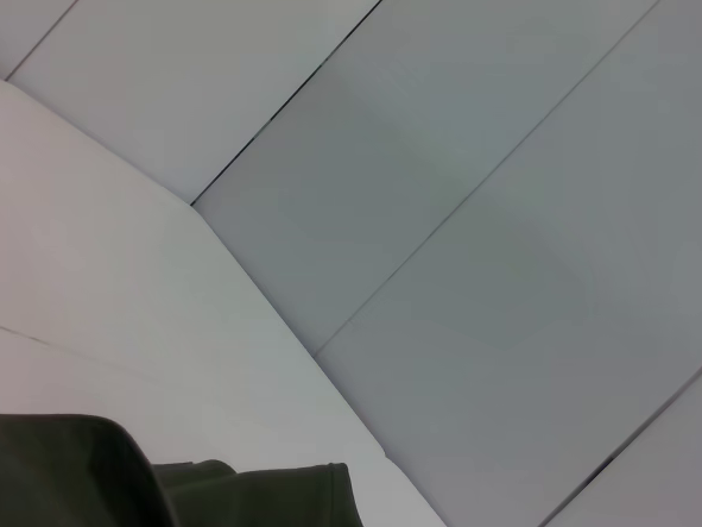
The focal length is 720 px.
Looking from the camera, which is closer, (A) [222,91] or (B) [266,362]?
(B) [266,362]

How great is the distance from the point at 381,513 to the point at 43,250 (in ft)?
1.307

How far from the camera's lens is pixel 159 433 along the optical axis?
1.567 ft

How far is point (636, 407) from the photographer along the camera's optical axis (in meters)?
0.820

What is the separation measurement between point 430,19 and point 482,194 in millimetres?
314

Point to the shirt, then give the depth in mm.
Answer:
[93,490], 363 mm

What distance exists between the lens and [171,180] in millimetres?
1152

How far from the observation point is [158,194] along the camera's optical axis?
3.550ft

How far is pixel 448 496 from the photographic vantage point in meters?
0.877

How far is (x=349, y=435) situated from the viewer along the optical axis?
848 mm

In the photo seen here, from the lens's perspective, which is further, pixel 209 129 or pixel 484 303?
pixel 209 129

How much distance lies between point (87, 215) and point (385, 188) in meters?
0.458

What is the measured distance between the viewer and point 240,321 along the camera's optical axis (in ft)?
2.857

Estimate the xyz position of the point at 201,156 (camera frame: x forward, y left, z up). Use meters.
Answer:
(1.155, 0.238, 0.171)

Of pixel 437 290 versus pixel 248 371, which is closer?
pixel 248 371

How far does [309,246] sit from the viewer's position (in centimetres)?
108.6

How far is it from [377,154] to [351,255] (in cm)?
16.1

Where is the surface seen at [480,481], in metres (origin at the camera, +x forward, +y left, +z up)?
(0.866, -0.154, -0.259)
